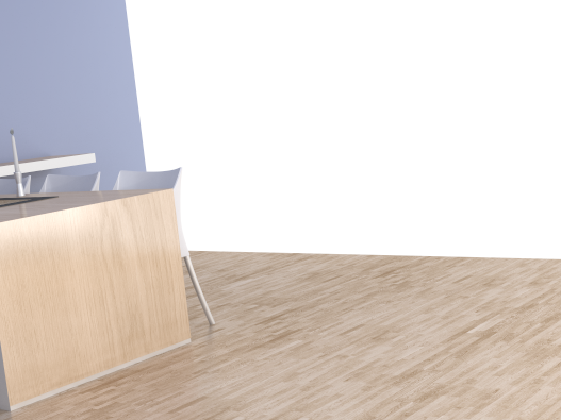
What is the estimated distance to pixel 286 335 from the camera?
429cm

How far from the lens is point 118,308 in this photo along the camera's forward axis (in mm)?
4014

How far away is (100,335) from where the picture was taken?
3.93 metres

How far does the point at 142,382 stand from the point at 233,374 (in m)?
0.37

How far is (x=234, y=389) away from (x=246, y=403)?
186 millimetres

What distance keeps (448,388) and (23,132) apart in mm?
4085

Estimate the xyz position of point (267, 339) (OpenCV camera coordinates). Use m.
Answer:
(-0.06, 0.59, 4.25)

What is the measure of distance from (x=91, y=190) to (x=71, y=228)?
1080mm

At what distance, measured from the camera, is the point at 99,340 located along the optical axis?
393 centimetres

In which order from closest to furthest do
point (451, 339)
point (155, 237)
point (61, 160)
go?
1. point (451, 339)
2. point (155, 237)
3. point (61, 160)

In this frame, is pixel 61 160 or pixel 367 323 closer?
pixel 367 323

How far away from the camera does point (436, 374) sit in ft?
11.4

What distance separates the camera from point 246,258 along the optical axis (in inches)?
257

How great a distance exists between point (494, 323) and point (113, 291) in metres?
1.65

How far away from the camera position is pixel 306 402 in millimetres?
3323

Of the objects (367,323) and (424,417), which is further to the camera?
(367,323)

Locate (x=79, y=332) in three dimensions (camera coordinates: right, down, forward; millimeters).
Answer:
(-820, 500, 3845)

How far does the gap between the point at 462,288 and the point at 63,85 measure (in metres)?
3.35

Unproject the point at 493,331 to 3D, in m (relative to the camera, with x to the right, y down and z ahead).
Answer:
(0.90, 0.52, 4.00)

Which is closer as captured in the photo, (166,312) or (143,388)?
(143,388)

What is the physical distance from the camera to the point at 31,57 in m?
6.51

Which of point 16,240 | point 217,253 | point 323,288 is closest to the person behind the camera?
point 16,240

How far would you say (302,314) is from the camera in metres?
4.68
